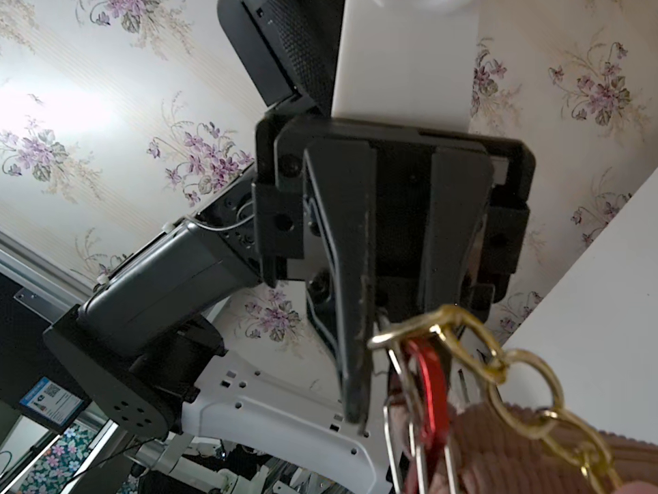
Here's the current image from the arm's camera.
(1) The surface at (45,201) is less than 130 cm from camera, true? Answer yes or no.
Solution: Yes
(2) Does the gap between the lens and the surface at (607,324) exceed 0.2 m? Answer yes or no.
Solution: Yes
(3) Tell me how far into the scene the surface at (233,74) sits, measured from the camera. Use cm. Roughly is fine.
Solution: Close to 68 cm.
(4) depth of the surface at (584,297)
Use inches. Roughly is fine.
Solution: Roughly 22 in.
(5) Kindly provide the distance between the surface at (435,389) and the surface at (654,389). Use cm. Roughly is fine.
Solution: About 41 cm.
